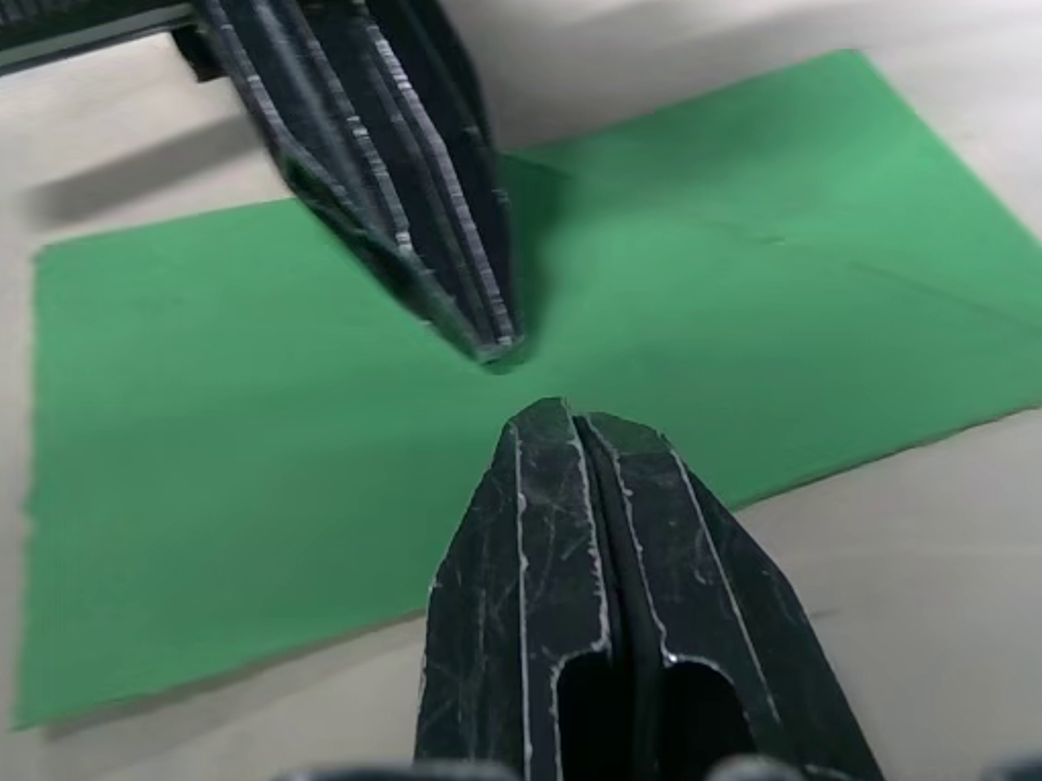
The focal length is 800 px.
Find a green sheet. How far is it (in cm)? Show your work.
Location: (771, 276)
Edge pixels: (33, 488), (1009, 215)
Span in pixels = √((1009 - 33)² + (488 - 215)²) = 1013 px
True span ≈ 15.1 cm
Distance = focal length × true span / span in pixels = 800 × 15.1 / 1013 = 11.9 cm
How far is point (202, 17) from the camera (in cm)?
11.4
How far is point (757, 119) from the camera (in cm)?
14.4
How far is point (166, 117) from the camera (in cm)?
15.8
